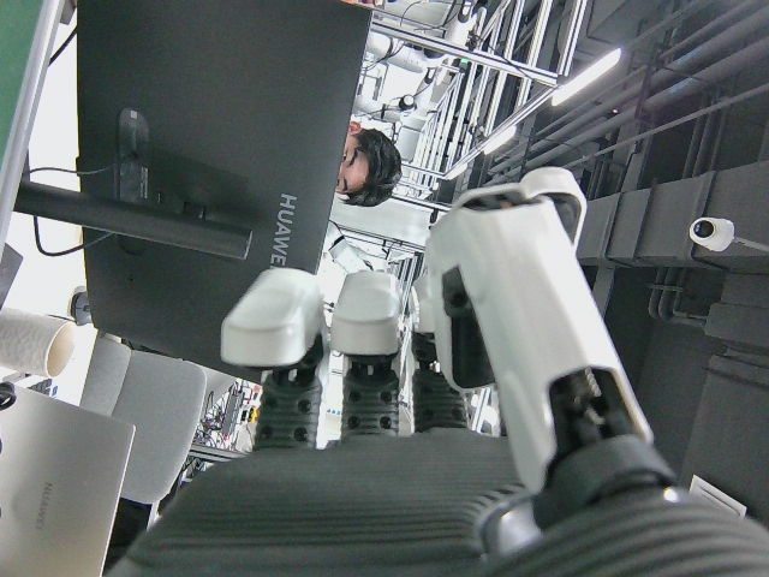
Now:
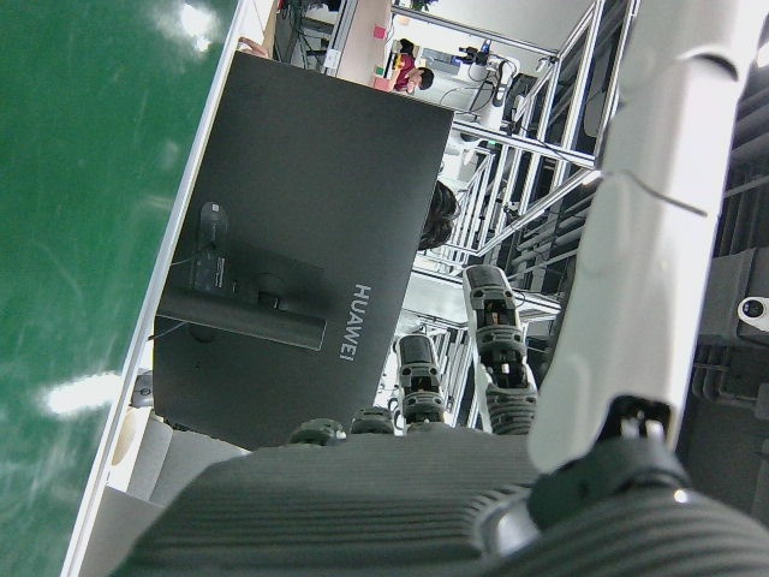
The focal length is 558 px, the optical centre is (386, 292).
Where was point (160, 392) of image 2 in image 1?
[96, 306]
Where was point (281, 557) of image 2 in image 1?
on the gripper
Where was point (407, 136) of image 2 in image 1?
[325, 36]
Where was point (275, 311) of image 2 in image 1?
[199, 221]
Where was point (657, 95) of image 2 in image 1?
out of view
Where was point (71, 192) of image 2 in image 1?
out of view
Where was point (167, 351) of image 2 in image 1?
[97, 264]
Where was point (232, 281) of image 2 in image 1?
[157, 192]
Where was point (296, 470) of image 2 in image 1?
on the gripper
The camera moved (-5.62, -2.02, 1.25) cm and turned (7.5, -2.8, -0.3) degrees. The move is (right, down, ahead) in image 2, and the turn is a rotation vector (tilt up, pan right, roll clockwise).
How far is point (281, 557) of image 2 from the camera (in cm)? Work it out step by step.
Same point in image 1: it moves with the camera, so can't triangulate
Depth by eye ≈ 7.3 cm
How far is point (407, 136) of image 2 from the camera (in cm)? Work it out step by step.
Same point in image 1: (325, 36)
Lens distortion: small
Corrected for the turn = (325, 36) rotated by (-7.5, 2.8, 0.3) degrees = (356, 120)
Parallax in x = 356 − 407 = -51 px
Pixels from centre = 356 − 386 = -30 px
Depth = (focal length × move right − pixels from centre × move ahead) / parallax = (558 × (-5.62) − (-30) × 1.25) / (-51) = (-3135.96 − (-37.5)) / (-51) = -3098.46 / (-51) = 60.8 cm
